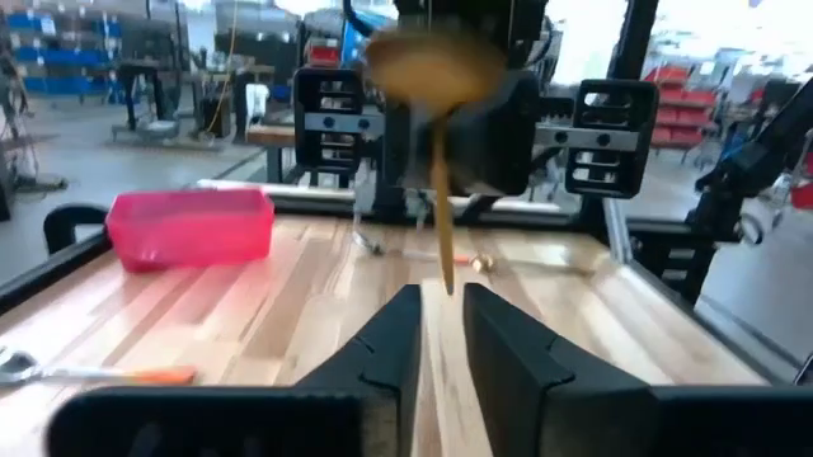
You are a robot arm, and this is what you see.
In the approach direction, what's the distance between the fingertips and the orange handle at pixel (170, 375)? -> 17.5 centimetres.
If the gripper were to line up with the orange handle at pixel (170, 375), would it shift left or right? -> The orange handle at pixel (170, 375)? left.
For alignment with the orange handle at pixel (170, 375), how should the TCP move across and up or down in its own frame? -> Go 20.5 centimetres to the left and 16.7 centimetres down.
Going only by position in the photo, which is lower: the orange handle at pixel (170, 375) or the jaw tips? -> In the photo, the orange handle at pixel (170, 375) appears lower than the jaw tips.
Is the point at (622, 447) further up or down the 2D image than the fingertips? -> The point at (622, 447) is further down in the 2D image.
